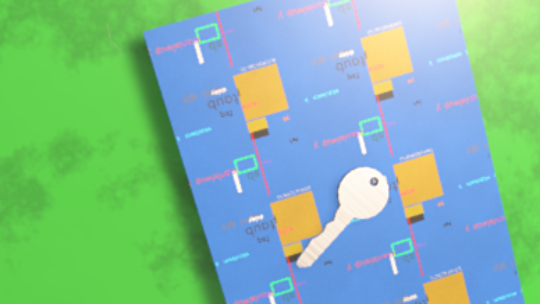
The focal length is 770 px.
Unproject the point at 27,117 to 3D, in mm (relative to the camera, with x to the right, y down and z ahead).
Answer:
(-99, -14, 315)

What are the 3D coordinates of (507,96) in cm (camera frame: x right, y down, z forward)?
(10.6, -2.4, 34.5)

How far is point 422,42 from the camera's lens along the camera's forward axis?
1.046 feet

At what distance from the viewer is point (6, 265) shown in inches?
12.64

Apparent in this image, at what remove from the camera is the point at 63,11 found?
1.026ft

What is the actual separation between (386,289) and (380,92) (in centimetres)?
8.4

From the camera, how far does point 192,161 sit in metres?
0.311

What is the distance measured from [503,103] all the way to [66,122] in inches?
7.46

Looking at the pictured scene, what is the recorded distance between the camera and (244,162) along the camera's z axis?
31.4 cm

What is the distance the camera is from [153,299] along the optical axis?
0.332 m

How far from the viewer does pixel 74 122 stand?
12.53 inches

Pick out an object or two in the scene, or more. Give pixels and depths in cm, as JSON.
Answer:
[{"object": "book", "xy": [284, 163], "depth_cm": 31.6}, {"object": "key", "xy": [350, 207], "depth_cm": 32.0}]

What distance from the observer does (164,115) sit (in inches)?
12.73
